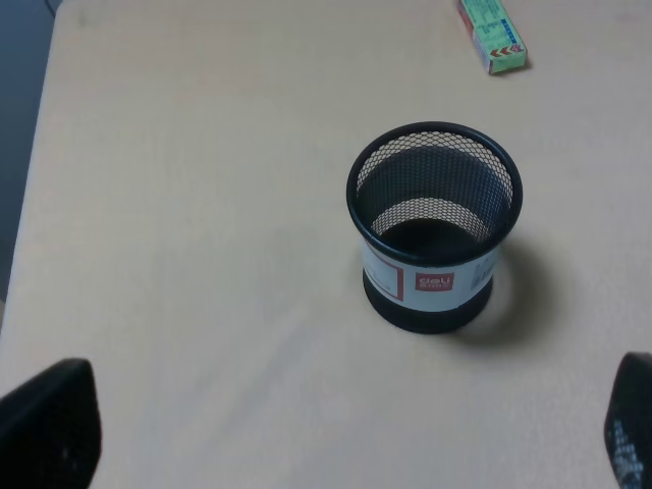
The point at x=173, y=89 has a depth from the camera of 52.0 centimetres.
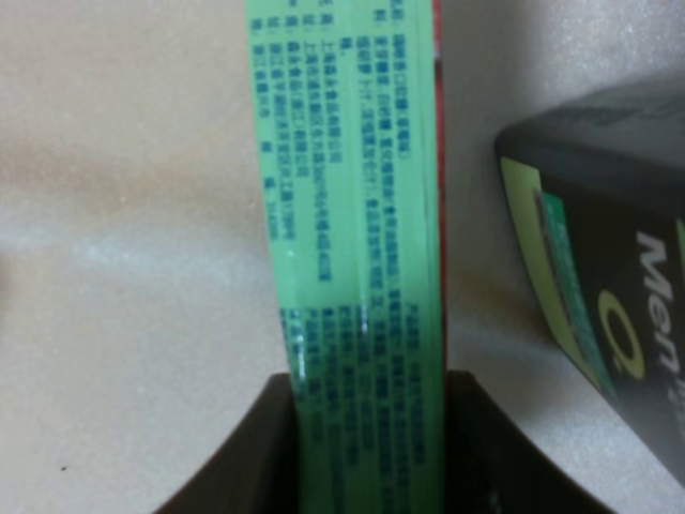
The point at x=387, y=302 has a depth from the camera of 9.6 centimetres.
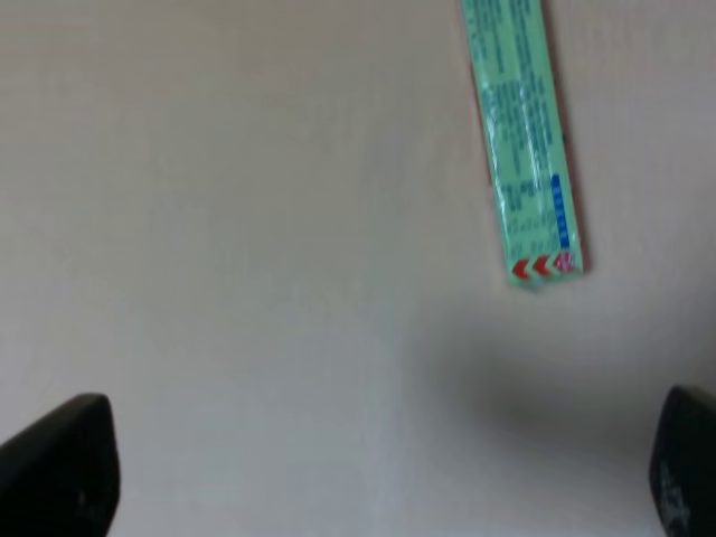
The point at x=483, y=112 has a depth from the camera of 26.6 centimetres.
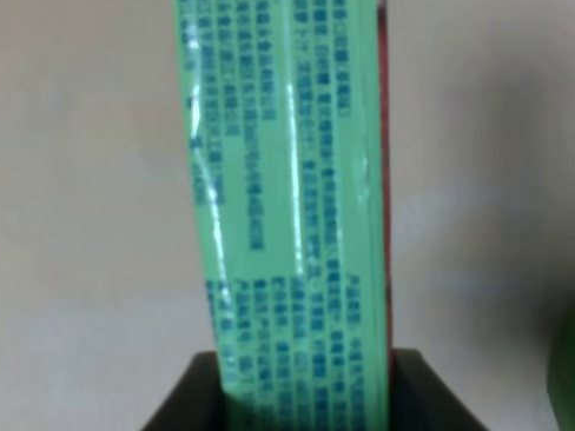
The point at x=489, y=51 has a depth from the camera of 29.2 centimetres.
